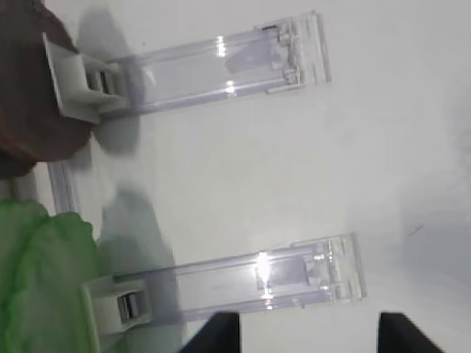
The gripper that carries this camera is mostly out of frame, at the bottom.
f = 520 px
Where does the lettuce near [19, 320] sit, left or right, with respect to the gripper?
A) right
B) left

B

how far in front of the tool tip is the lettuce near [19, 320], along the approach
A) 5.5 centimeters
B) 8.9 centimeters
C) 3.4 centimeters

B

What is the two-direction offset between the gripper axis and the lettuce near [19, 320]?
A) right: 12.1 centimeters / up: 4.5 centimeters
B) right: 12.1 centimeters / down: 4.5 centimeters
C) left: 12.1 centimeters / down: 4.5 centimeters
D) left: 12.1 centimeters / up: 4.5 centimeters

C

